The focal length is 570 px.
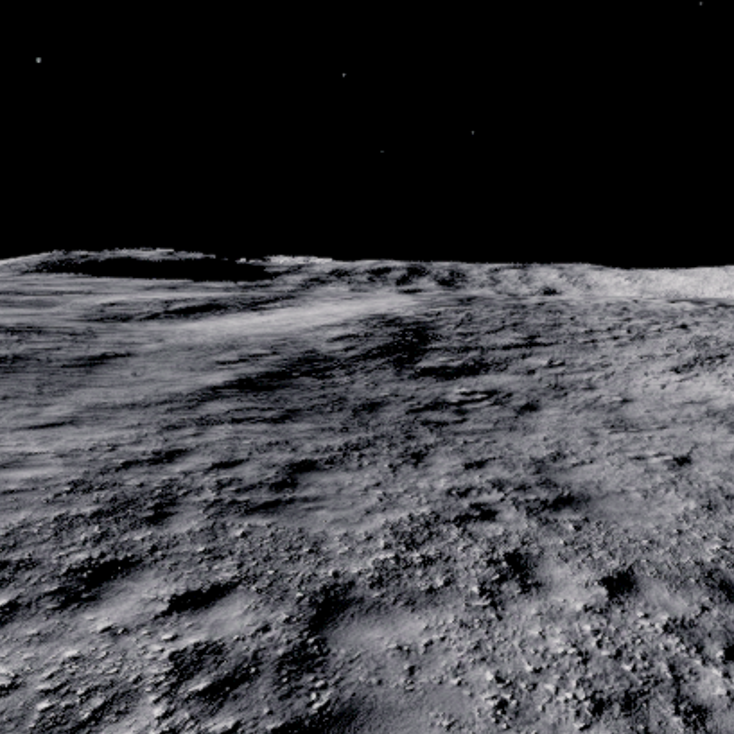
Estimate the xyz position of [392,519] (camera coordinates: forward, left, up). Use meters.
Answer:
(7.56, -0.33, -1.89)

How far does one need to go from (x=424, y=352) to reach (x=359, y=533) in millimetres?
15137

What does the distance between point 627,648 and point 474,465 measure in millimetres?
5187

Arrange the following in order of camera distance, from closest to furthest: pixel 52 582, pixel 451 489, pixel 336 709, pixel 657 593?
pixel 336 709, pixel 52 582, pixel 657 593, pixel 451 489

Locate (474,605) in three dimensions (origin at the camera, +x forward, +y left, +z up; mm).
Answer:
(5550, -995, -2147)

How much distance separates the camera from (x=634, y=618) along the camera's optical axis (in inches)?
215

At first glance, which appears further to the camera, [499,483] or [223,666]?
[499,483]

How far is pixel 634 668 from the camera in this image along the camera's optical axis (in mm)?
4729

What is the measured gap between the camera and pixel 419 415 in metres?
13.8

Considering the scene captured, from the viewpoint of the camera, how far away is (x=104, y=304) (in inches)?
1647

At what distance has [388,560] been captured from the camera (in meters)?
6.39

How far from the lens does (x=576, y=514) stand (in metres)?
8.07

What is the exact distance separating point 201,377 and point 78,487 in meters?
8.92

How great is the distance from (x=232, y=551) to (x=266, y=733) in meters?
2.62

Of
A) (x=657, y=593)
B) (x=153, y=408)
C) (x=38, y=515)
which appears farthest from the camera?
(x=153, y=408)

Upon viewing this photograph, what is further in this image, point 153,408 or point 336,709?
point 153,408

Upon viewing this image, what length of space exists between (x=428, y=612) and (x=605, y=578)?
6.87ft

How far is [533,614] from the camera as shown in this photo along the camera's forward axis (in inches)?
214

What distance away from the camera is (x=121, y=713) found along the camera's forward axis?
3.96 meters

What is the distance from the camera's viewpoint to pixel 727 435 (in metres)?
12.7

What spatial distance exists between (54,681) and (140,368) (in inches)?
568

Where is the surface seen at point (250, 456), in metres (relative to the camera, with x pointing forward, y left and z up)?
(9.90, 1.93, -1.44)

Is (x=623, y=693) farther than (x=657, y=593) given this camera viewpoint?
No
